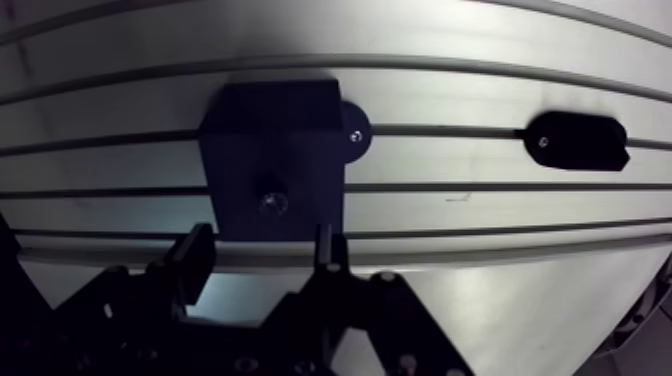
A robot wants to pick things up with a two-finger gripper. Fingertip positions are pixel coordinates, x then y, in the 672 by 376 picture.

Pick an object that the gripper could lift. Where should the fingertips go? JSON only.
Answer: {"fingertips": [[573, 173], [591, 102]]}

